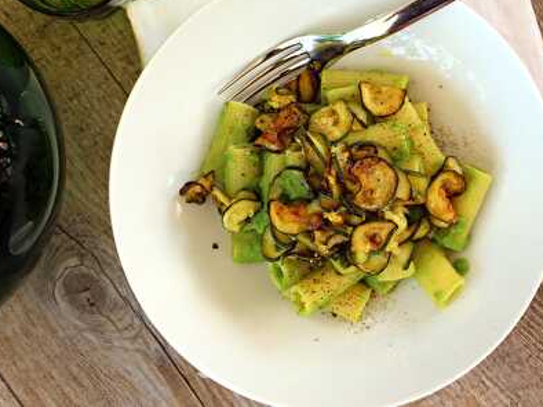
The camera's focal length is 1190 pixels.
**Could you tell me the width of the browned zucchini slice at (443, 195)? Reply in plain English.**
Around 18 mm, I'd say.

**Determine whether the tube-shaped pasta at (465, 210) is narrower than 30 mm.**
Yes

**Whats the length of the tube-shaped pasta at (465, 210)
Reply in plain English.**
close to 45 mm

